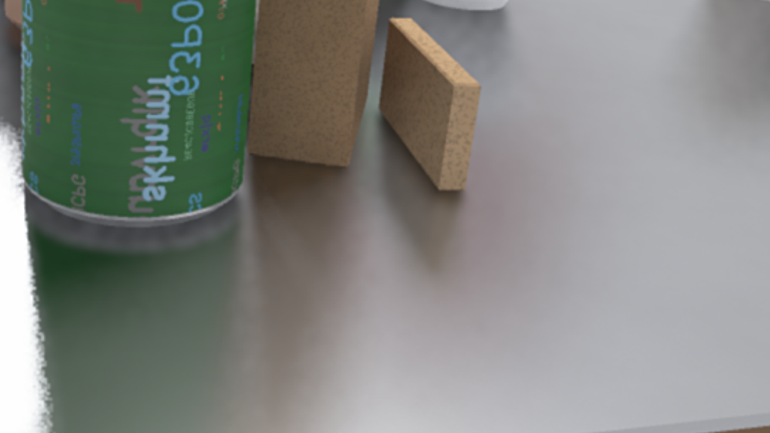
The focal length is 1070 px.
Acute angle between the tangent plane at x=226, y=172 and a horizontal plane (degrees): 90°
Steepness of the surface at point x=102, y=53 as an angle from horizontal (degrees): 90°
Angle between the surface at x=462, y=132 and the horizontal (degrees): 90°
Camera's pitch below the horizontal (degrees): 25°
